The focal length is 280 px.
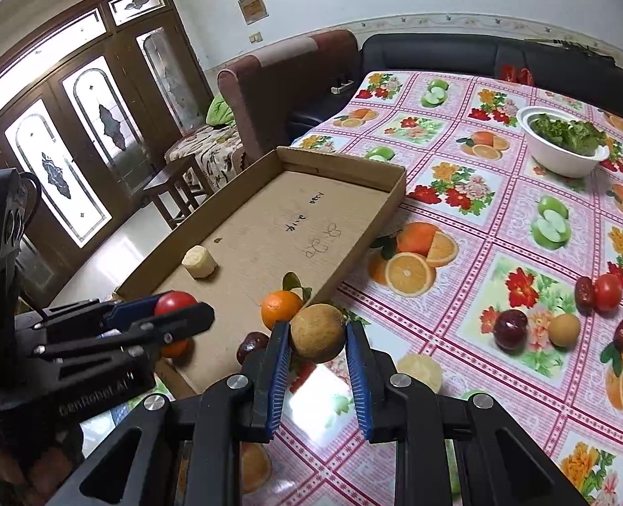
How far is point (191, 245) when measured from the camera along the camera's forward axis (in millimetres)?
327

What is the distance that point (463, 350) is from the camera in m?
0.17

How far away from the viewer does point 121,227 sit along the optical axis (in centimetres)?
254.1

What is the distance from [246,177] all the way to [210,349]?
238 millimetres

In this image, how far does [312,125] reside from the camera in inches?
50.76

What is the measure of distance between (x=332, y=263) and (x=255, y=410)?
0.20m

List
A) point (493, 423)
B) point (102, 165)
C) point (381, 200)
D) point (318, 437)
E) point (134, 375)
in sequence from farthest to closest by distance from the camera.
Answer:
point (102, 165) > point (381, 200) > point (318, 437) > point (134, 375) > point (493, 423)

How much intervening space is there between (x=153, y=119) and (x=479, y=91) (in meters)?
3.13

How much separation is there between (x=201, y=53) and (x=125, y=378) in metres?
3.58

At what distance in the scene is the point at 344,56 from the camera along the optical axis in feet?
4.74

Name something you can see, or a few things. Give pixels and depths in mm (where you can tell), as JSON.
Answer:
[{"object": "round tan-brown fruit", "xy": [318, 338], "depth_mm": 108}, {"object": "dark red plum", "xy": [251, 346]}, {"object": "brown armchair", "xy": [291, 77], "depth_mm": 1276}]

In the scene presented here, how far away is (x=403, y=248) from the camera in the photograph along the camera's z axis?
251 millimetres

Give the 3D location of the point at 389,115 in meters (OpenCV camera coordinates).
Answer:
(0.143, -0.255, 0.455)

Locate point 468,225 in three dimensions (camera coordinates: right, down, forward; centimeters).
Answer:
(15.6, -2.8, 24.7)

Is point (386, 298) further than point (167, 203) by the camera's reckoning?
No

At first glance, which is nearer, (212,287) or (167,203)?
(212,287)

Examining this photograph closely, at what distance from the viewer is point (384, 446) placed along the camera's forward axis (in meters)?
0.14

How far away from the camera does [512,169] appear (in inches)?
10.96
